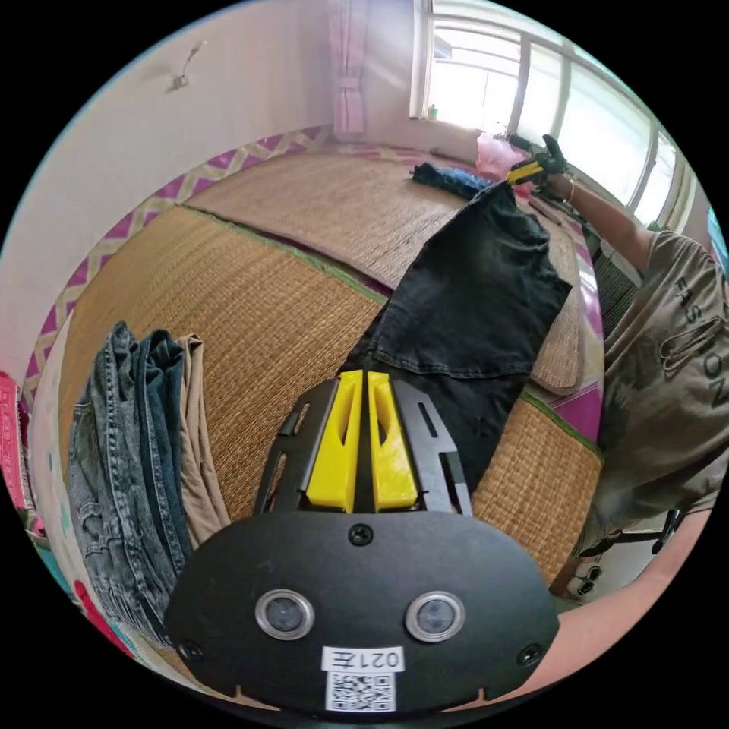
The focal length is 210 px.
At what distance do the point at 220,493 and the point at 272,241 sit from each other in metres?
0.501

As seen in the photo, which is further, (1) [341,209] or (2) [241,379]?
(1) [341,209]

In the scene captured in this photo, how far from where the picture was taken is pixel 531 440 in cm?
23.5

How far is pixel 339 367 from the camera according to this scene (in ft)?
0.898

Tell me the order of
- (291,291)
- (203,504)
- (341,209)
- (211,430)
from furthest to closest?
(341,209), (291,291), (211,430), (203,504)

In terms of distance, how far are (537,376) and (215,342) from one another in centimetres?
52.6

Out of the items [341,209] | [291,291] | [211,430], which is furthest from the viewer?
[341,209]

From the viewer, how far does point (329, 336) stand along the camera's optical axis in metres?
0.298

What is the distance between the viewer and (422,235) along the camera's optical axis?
435 millimetres

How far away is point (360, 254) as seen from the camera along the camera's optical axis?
0.389 meters

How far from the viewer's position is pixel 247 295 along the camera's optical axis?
0.338 m

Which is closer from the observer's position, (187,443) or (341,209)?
(187,443)

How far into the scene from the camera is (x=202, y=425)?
237mm

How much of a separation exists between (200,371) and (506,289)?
566 mm

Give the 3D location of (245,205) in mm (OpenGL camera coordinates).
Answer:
(-446, 607, -567)

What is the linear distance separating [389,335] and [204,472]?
31.0 centimetres

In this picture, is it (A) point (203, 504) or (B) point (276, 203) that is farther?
(B) point (276, 203)

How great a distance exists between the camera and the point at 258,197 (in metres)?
0.600

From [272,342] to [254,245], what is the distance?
31.0 cm

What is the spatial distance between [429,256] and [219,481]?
51.7 centimetres

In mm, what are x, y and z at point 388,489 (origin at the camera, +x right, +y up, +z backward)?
(7, -39, -63)

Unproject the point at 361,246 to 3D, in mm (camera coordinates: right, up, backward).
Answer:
(-12, 261, -405)

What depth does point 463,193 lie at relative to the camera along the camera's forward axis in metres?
0.562
